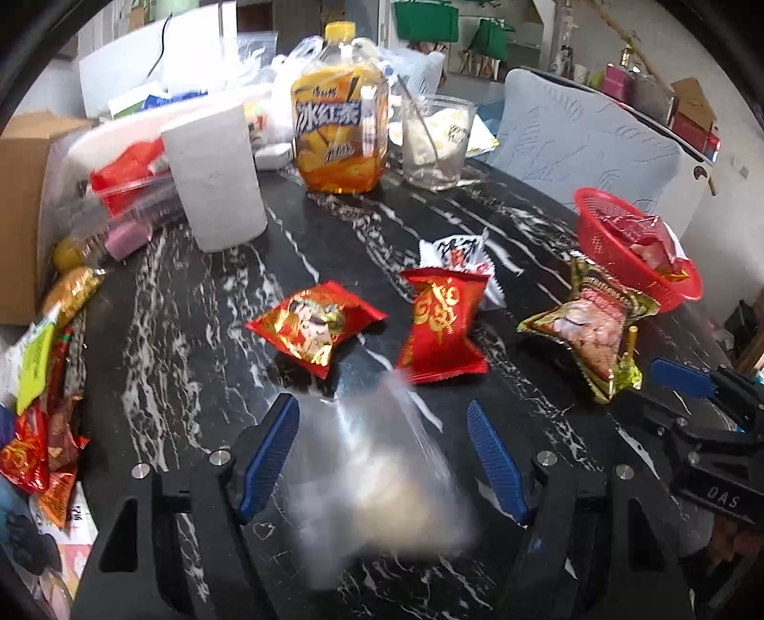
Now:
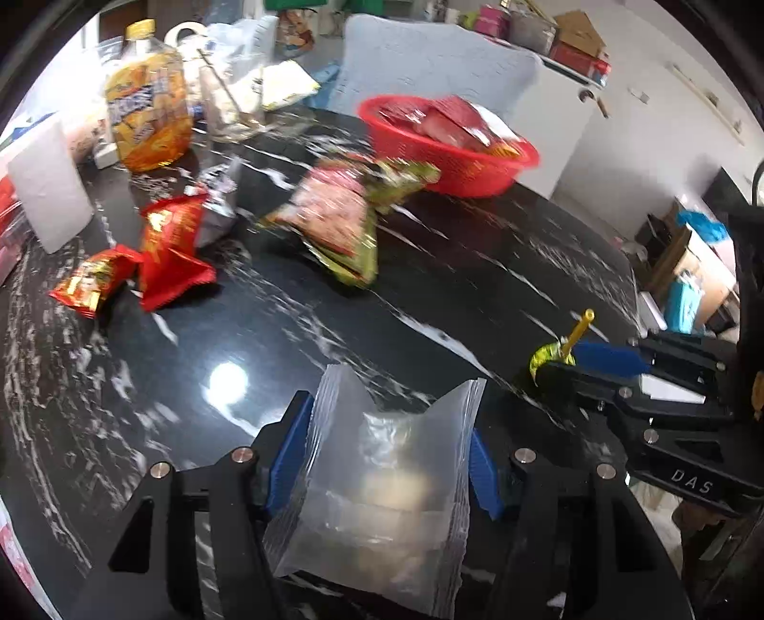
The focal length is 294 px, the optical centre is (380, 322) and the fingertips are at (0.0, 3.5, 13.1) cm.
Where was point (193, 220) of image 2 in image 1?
[474, 305]
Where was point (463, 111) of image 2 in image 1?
[667, 238]
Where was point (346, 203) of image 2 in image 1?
[613, 333]
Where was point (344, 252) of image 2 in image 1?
[604, 377]
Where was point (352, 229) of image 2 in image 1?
[612, 357]
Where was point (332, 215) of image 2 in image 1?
[603, 342]
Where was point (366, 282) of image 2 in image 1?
[608, 401]
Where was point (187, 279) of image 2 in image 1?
[464, 366]
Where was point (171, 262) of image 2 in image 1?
[453, 345]
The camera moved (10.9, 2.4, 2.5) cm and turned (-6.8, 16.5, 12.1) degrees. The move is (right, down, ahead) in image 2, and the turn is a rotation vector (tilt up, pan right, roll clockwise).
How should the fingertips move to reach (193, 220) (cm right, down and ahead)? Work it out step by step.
Same point in image 1: (474, 305)
Lens distortion: too large to triangulate
Depth by eye ≈ 13.5 cm
Right of the camera ≈ -10.7 cm
Down from the camera ≈ -5.8 cm
From the fingertips = (right, down, depth) - fingertips = (-10.7, -5.8, 13.5) - (0.0, 3.5, 13.1) = (-10.7, -9.3, 0.4) cm
Between the fingers? no
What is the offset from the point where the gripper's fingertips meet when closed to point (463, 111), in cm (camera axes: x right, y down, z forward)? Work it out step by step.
Same point in image 1: (667, 238)
Lens distortion: large, but it mostly cancels out here
Without the rotation = (667, 238) rotated by (6.8, -16.5, -12.1) degrees = (522, 176)
Parallax in y = 176 - 111 = 65 px
Pixels from centre = 176 - 322 = -146 px
Depth = (focal length × move down - pixels from centre × move ahead) / parallax = (294 × 2.4 - (-146) × 2.5) / 65 = (705.6 - (-365)) / 65 = 1070.6 / 65 = 16.5 cm
Right of the camera ≈ 5.9 cm
Down from the camera ≈ -15.3 cm
From the fingertips = (right, down, depth) - fingertips = (5.9, -15.3, 16.5) - (0.0, 3.5, 13.1) = (5.9, -18.8, 3.4) cm
Between the fingers? no
